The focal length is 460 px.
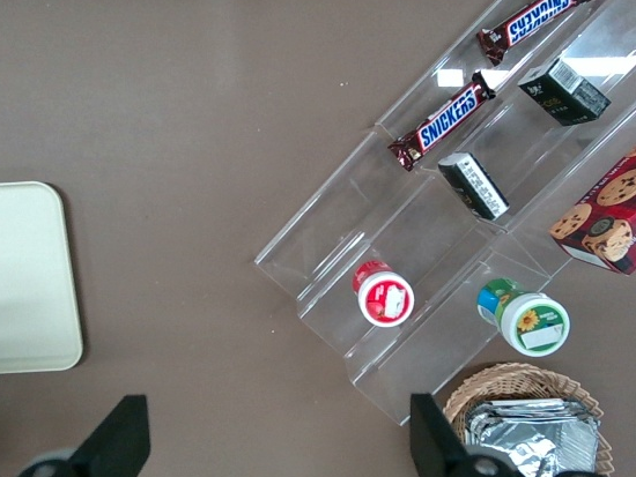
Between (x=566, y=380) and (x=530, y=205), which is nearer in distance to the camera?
(x=530, y=205)

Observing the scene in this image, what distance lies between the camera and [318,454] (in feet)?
2.15

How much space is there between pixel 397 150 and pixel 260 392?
37.8cm

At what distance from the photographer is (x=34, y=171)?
1.952ft

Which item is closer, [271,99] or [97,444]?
[97,444]

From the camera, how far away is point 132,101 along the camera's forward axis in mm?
580

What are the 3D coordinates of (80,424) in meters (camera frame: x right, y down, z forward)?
(-0.340, 0.266, 0.654)

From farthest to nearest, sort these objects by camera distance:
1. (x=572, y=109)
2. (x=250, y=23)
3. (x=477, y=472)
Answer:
1. (x=250, y=23)
2. (x=572, y=109)
3. (x=477, y=472)

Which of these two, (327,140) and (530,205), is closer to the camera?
(530,205)

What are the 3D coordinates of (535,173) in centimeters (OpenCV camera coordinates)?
(27.4, -8.2, 58.4)

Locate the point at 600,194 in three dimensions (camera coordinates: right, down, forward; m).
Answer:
(0.271, -0.042, 0.447)

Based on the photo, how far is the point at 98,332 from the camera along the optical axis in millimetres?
629

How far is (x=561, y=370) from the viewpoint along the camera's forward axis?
636 mm

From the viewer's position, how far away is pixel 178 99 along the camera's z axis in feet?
1.90

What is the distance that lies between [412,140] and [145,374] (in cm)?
47.5

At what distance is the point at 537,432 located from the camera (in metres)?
0.59

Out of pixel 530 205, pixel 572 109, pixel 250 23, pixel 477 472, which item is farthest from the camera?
pixel 250 23

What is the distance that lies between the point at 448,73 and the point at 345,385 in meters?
0.43

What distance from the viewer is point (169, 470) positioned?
659mm

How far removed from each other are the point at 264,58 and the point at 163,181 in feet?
0.67

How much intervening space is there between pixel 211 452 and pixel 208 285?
0.24m

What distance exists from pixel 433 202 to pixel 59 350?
21.45 inches

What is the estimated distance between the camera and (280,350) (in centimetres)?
63.1
